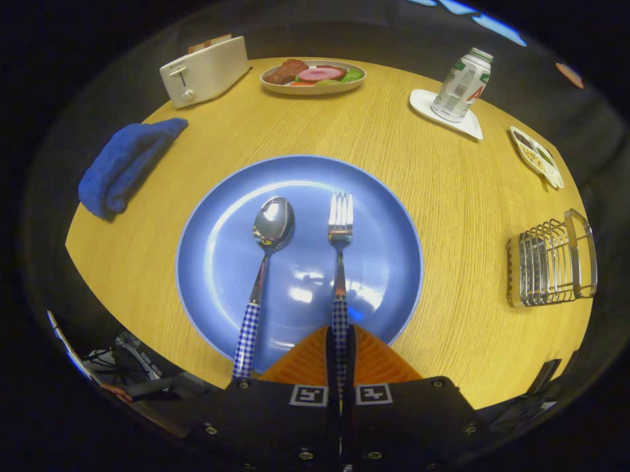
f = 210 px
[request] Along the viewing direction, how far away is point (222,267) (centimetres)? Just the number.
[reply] 18.2
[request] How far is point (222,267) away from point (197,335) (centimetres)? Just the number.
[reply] 8.7
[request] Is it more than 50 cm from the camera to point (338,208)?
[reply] no
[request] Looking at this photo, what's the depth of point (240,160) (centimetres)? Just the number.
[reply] 24.2
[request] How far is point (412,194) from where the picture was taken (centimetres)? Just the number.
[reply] 21.7
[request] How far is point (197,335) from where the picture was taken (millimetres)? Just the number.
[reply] 168
